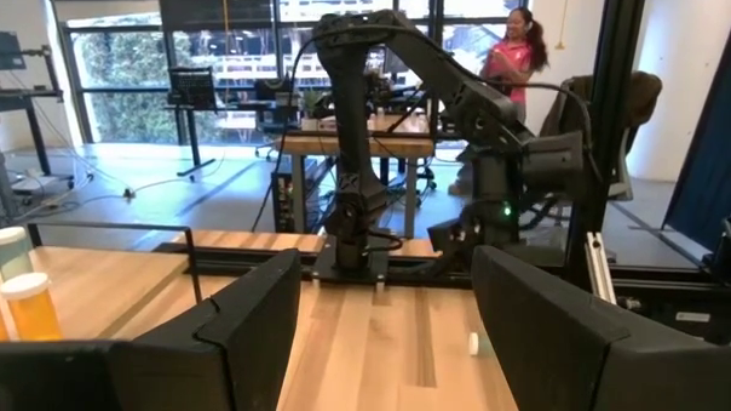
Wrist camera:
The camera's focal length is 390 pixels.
From the jaws, how far left or right is the small orange bottle at (24, 291), in mm? Number only. Count right as positive. Answer: -238
What advance is still needed to bring the fingertips level with the small orange bottle at (24, 291), in mm? Number only. Answer: 135
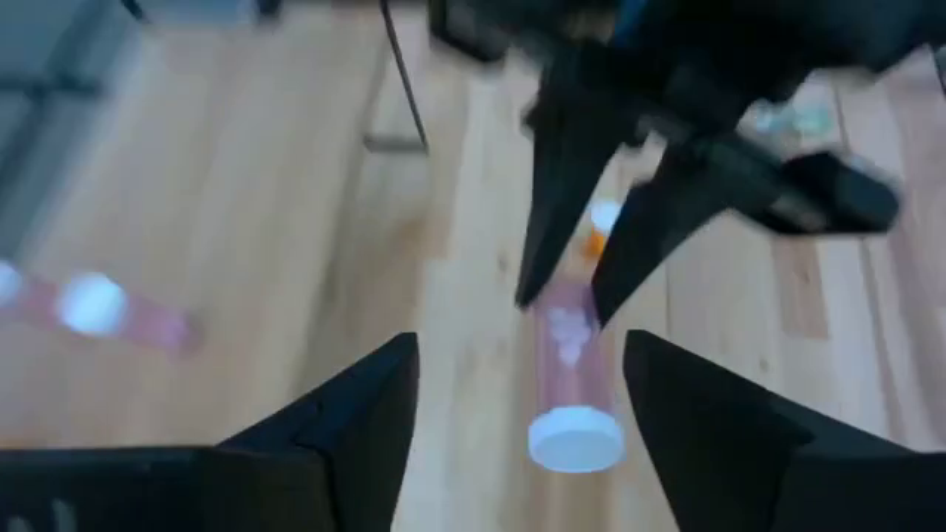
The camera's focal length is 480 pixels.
From the jaws, how far left or right is the round white cap at (93, 300), in mm? Number only. Use signs: + is right. Answer: -190
What advance is still needed to bring the fingertips level with the pink bottle at (577, 433), in mm? Number only. Answer: 15
